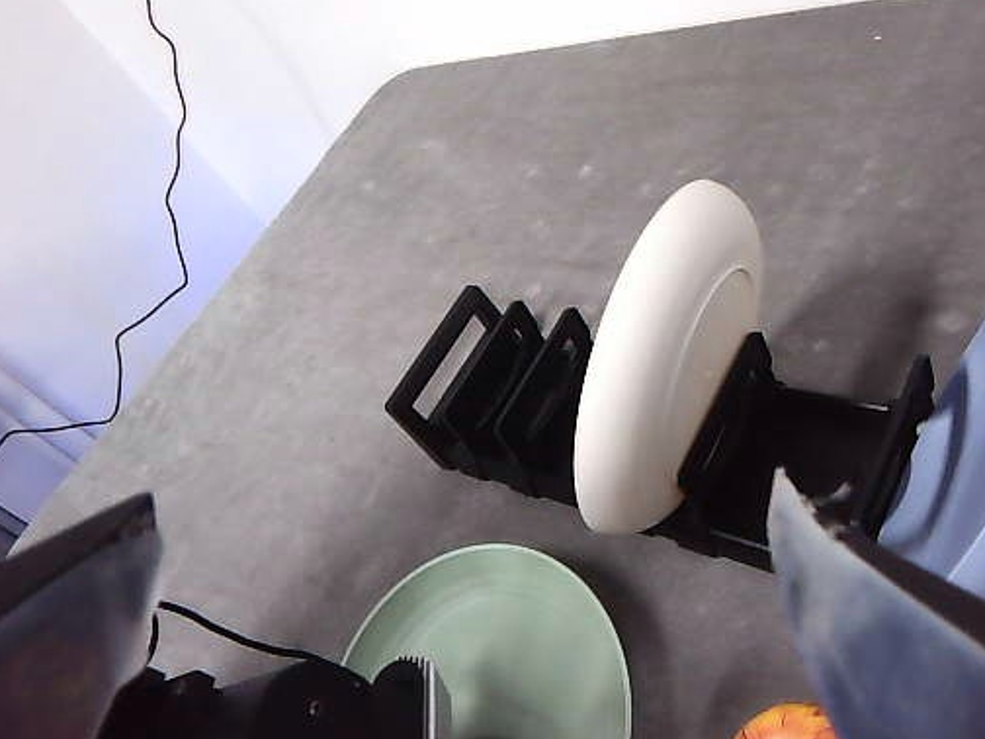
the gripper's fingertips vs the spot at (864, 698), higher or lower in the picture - Higher
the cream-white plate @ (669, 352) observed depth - 0.403 m
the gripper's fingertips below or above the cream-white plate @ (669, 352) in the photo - Below
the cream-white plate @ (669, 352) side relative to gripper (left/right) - Right
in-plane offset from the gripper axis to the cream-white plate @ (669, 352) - Right by 0.090 m; down by 0.075 m
